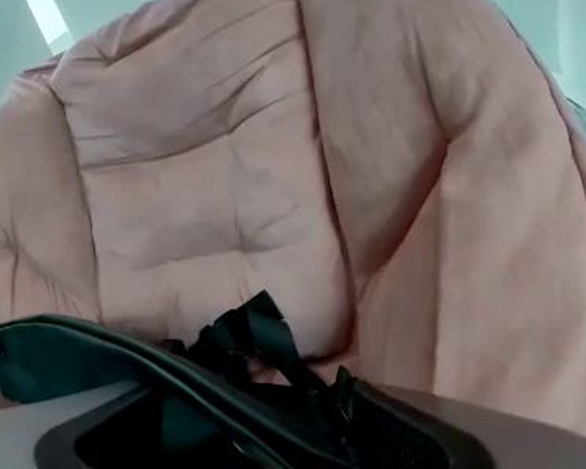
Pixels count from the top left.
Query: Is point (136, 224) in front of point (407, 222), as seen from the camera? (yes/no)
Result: No
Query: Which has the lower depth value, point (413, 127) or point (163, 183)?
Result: Point (413, 127) sits closer.
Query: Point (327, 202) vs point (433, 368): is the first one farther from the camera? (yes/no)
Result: Yes
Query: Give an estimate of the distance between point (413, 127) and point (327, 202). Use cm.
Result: Approximately 10.6 centimeters.
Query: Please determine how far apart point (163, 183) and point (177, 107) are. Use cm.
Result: That's roughly 9.6 centimeters.
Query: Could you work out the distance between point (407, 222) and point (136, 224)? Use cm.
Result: My estimate is 30.5 centimeters.
